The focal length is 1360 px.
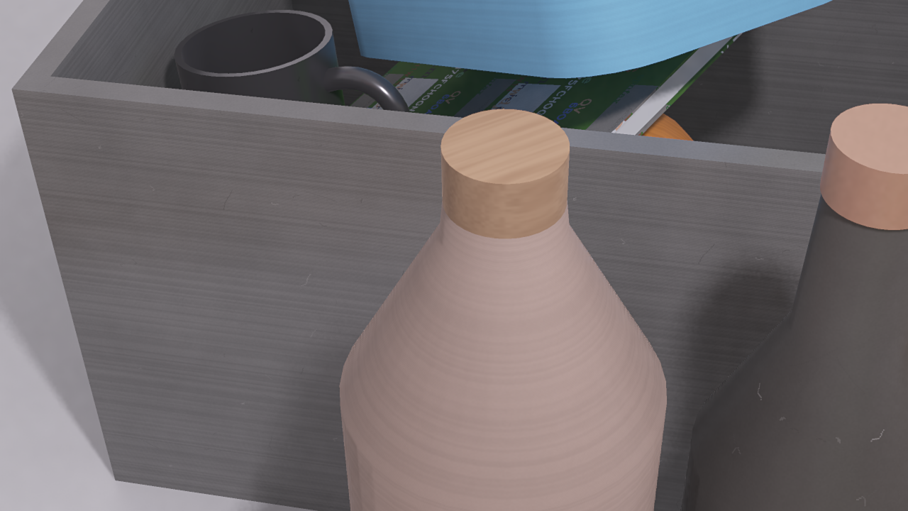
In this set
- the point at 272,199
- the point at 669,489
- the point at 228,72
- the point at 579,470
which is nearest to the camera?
the point at 579,470

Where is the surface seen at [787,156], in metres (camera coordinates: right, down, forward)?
(0.114, -0.034, 0.466)

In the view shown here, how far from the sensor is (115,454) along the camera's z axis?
635 millimetres

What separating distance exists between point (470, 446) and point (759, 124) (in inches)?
19.91

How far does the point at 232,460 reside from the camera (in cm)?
62.1

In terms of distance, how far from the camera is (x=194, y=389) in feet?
1.950

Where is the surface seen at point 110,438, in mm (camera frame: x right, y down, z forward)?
(-158, 84, 628)

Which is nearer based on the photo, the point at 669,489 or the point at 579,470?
the point at 579,470

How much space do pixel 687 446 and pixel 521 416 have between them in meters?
0.243

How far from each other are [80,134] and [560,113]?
201mm

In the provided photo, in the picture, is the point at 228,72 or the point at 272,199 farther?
the point at 228,72

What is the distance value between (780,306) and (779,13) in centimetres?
11.3

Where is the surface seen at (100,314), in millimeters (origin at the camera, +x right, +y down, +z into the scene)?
(-149, 25, 575)

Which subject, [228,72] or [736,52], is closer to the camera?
[228,72]

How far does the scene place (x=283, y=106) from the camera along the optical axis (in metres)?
0.495

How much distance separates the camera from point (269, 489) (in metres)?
0.629

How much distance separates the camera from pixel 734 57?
76.7 centimetres

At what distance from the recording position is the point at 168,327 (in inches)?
22.52

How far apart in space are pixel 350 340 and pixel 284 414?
60 millimetres

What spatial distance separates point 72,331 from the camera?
2.387ft

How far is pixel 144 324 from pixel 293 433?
0.081 m

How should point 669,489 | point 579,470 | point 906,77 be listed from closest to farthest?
point 579,470 → point 669,489 → point 906,77

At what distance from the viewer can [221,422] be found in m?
0.605
